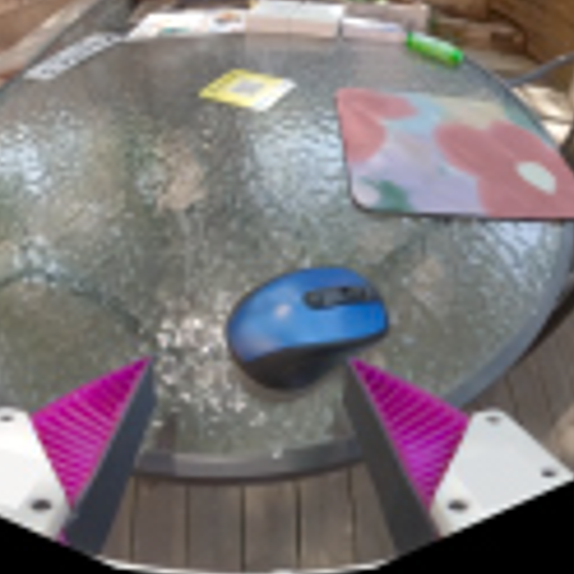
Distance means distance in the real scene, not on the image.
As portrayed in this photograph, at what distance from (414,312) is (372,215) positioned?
0.292ft

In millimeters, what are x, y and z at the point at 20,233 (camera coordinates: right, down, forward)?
(-219, -36, 281)

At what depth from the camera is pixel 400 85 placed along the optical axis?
0.437m

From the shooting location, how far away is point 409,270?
0.269 metres

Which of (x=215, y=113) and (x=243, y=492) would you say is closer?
(x=215, y=113)

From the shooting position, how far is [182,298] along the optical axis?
0.829 ft

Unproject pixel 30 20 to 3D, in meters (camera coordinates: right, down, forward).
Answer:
(-2.202, -2.214, 2.386)

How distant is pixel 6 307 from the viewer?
23.9 centimetres

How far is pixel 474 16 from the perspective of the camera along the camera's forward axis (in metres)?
2.801

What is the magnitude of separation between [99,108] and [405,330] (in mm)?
402

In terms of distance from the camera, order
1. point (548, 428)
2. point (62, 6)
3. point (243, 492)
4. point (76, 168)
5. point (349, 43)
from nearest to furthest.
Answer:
point (76, 168), point (349, 43), point (243, 492), point (548, 428), point (62, 6)

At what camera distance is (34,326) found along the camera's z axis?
23.2cm

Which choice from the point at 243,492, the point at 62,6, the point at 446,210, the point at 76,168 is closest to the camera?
the point at 446,210

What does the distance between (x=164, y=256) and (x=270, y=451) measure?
0.152 m

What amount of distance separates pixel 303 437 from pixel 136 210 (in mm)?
212

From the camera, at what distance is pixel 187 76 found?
17.64 inches

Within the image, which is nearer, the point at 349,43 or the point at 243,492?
the point at 349,43

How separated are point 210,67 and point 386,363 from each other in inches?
16.96

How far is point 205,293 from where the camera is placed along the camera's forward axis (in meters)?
0.255

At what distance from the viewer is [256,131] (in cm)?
36.7

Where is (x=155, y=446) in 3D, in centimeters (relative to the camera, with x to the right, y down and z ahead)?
(-6.6, 8.7, 19.4)

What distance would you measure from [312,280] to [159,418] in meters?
0.113

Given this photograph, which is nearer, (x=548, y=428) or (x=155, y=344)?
(x=155, y=344)
